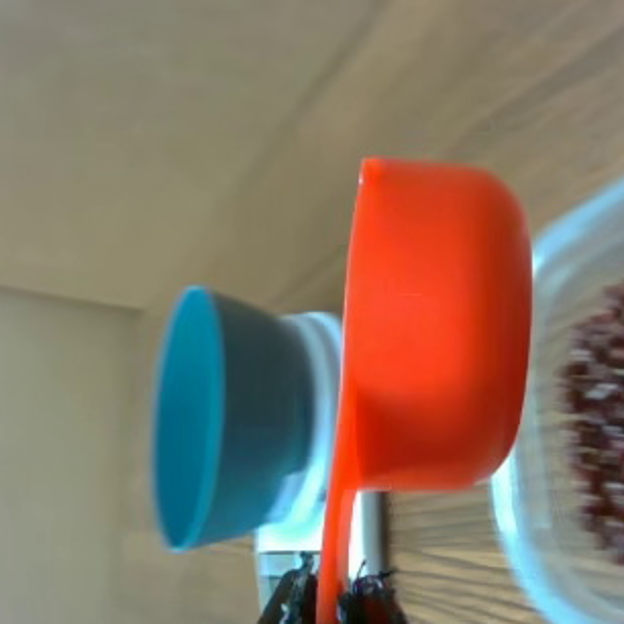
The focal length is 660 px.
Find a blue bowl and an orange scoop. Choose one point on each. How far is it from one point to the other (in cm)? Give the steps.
Blue bowl: pixel (231, 419), depth ≈ 35.1 cm
Orange scoop: pixel (441, 282), depth ≈ 9.6 cm
Gap across the image ≈ 8.7 cm
Depth gap = 35.1 − 9.6 = 25.5 cm
Straight-line distance = √(gap across the image² + depth gap²) = √(8.7² + 25.5²) = 26.9 cm
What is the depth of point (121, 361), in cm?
120.2
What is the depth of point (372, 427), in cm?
9.5
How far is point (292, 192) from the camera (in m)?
0.576
